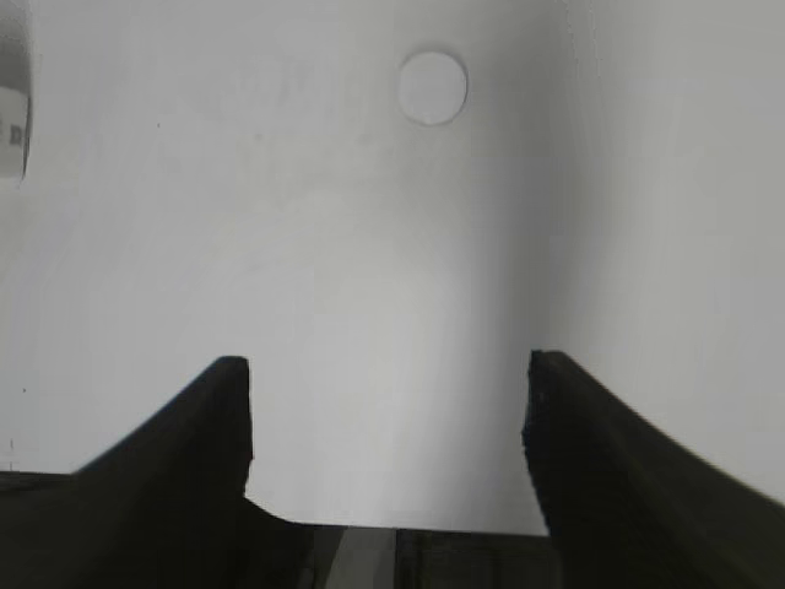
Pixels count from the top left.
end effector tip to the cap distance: 25.1 cm
